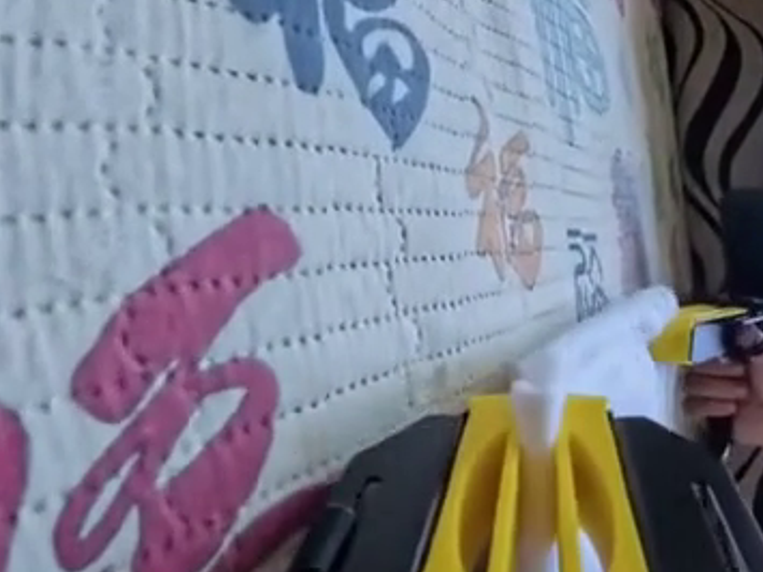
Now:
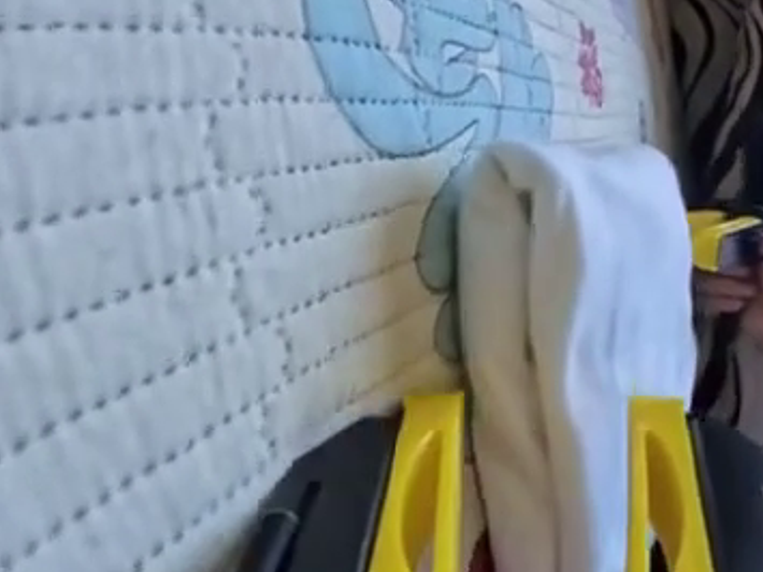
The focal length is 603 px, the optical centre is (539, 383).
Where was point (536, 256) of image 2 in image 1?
out of view
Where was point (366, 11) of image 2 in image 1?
out of view
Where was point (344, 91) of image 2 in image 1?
out of view
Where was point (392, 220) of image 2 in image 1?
out of view
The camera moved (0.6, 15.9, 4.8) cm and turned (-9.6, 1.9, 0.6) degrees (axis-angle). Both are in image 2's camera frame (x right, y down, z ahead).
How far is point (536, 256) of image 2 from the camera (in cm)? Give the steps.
Match in image 1: out of view, so can't triangulate
Depth by eye ≈ 14.4 cm
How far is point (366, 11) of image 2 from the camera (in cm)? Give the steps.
Match in image 1: out of view, so can't triangulate
Depth by eye ≈ 11.5 cm
